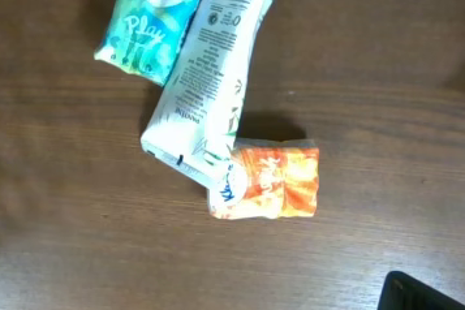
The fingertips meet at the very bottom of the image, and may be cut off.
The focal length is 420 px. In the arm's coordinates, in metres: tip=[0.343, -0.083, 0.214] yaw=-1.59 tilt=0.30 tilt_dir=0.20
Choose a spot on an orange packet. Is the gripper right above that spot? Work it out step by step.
Orange packet: pixel (267, 189)
Going straight down, the gripper lands at: (193, 155)
Offset right in the image ~ 0.051 m
Offset up in the image ~ -0.025 m
Image right, in the arm's axes = (cos(yaw), sin(yaw)) = (cos(-1.59), sin(-1.59)) = (-0.019, -1.000)
Image up, in the arm's axes = (-sin(yaw), cos(yaw)) = (1.000, -0.019)
Move = offset right * image right + offset up * image up = 0.051 * (-0.019, -1.000) + (-0.025) * (1.000, -0.019) = (-0.026, -0.051) m
Goal = tip + move = (0.343, -0.083) + (-0.026, -0.051) = (0.317, -0.134) m
Length of the move = sqrt((-0.026)**2 + (-0.051)**2) = 0.057 m
Lined up (within 0.02 m)? 0.057 >= 0.02, so no
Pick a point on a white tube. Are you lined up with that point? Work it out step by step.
White tube: pixel (189, 134)
Going straight down, the gripper lands at: (193, 155)
Offset right in the image ~ -0.002 m
Offset up in the image ~ 0.014 m
Image right, in the arm's axes = (cos(yaw), sin(yaw)) = (cos(-1.59), sin(-1.59)) = (-0.019, -1.000)
Image up, in the arm's axes = (-sin(yaw), cos(yaw)) = (1.000, -0.019)
Move = offset right * image right + offset up * image up = -0.002 * (-0.019, -1.000) + 0.014 * (1.000, -0.019) = (0.014, 0.002) m
Goal = tip + move = (0.343, -0.083) + (0.014, 0.002) = (0.357, -0.081) m
Length of the move = sqrt(0.014**2 + 0.002**2) = 0.014 m
Lined up (within 0.02 m)? 0.014 < 0.02, so yes
